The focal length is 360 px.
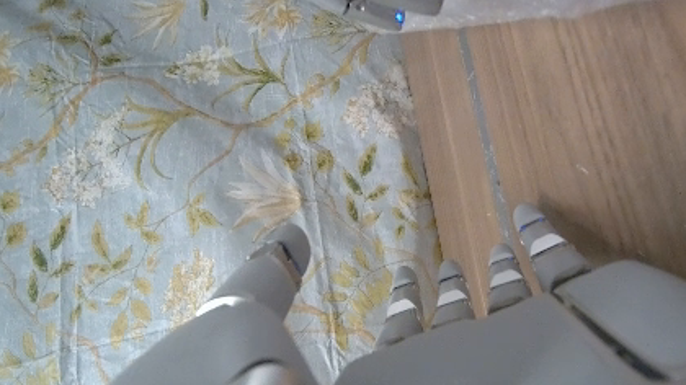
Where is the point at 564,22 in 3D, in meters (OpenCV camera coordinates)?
(0.096, -0.068, 0.152)

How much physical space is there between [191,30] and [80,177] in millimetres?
270

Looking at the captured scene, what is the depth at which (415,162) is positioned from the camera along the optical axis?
536 mm

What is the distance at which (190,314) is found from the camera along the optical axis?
478 millimetres

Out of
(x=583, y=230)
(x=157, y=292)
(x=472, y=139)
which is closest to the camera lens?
(x=583, y=230)

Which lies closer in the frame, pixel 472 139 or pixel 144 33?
pixel 472 139

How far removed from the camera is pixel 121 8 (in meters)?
0.700

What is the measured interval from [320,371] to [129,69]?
516mm

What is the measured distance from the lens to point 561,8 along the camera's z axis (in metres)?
0.148

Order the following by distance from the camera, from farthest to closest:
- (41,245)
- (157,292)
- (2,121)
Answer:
(2,121) → (41,245) → (157,292)

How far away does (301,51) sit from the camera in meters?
0.617

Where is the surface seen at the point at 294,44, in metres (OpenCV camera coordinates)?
(-0.070, -0.212, 0.623)

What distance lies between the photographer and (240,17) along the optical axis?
2.159 ft

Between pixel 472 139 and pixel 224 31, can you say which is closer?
pixel 472 139

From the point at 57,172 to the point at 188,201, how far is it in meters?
0.210

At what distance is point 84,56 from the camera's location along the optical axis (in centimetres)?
65.7

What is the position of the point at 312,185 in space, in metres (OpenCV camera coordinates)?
(-0.039, -0.007, 0.532)

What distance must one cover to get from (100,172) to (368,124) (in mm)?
384

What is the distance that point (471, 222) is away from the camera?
331 mm

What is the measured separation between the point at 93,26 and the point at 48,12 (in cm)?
8.5

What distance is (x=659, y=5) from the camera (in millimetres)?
103

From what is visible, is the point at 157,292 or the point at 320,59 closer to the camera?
the point at 157,292

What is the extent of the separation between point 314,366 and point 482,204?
0.275 m
